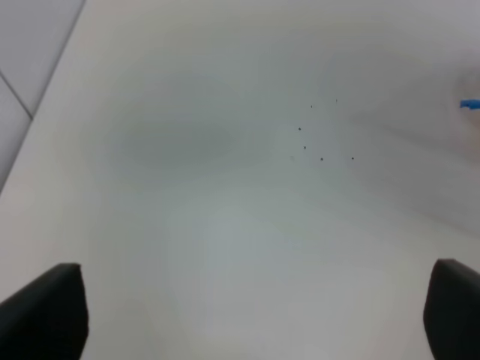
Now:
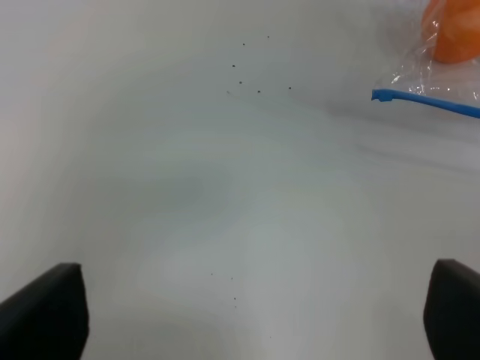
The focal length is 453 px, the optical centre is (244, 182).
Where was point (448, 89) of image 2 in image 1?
out of view
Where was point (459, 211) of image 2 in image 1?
out of view
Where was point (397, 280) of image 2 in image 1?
out of view
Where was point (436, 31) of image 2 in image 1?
out of view
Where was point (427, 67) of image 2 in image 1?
out of view
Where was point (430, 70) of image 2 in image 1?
out of view
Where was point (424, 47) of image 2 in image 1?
out of view
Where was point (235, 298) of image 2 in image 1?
out of view
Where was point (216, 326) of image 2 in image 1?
out of view
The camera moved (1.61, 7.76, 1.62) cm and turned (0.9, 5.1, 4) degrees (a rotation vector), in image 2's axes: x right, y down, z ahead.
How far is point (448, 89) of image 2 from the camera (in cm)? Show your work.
Match in image 1: out of view, so can't triangulate
Depth ≈ 32.7 cm
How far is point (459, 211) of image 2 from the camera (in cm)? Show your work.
Match in image 1: out of view, so can't triangulate
Depth ≈ 28.9 cm
